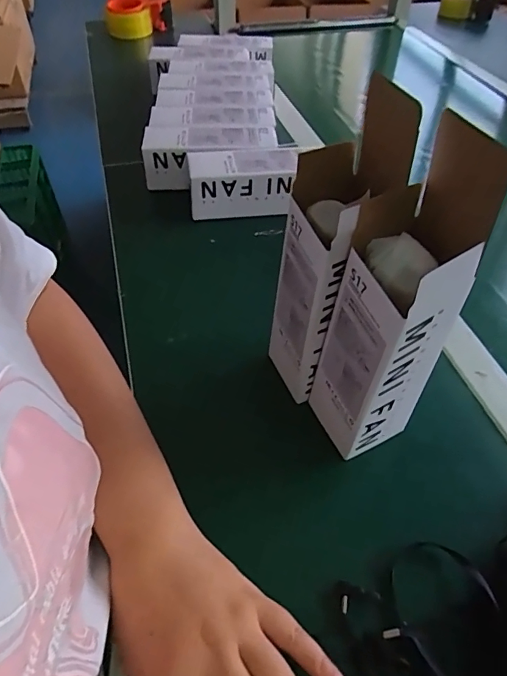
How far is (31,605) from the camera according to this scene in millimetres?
155

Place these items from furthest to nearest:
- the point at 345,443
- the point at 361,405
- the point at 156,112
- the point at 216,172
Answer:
1. the point at 156,112
2. the point at 216,172
3. the point at 345,443
4. the point at 361,405

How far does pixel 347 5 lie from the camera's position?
85.10 inches

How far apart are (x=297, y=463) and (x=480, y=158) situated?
25.9 cm

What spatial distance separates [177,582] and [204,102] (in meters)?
0.650

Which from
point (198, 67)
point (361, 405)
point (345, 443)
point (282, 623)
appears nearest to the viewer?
point (282, 623)

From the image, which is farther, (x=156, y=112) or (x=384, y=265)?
(x=156, y=112)

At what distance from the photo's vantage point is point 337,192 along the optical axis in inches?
12.40

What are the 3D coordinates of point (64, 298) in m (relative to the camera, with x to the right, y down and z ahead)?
(-0.157, -0.033, 0.387)

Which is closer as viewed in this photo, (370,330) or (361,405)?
(370,330)

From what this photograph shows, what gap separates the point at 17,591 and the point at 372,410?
235mm

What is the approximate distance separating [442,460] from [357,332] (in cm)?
15.2

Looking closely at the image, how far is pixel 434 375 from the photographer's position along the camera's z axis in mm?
404

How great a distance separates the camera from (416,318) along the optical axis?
0.246 m

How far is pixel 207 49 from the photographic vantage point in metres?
0.832

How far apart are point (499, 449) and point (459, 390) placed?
0.185 feet

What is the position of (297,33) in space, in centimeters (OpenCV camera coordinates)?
(10.4, -71.6, 109.0)

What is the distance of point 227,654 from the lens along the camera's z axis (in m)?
0.239

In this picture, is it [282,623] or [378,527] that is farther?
[378,527]

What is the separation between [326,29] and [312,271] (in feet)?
3.704

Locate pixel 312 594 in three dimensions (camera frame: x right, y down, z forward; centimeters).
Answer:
(3.9, 17.1, 30.9)

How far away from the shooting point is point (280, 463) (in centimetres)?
39.0

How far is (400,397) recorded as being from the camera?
1.071 feet
